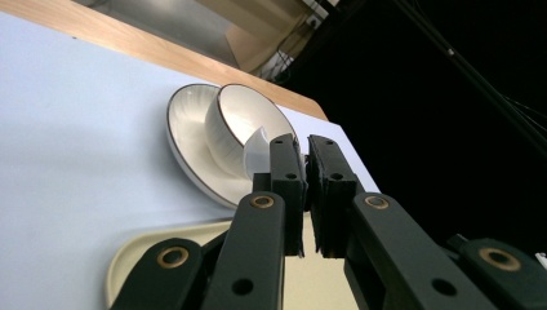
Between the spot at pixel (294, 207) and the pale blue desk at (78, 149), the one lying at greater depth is the pale blue desk at (78, 149).
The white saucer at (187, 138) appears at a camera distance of twelve inches.
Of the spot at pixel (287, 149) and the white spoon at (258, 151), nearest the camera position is the spot at pixel (287, 149).
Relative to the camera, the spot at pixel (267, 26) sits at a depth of sixty-eight inches.
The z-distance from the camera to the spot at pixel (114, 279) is seven inches.
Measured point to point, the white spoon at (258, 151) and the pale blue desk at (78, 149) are six inches apart.
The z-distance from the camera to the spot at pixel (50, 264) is seven inches.
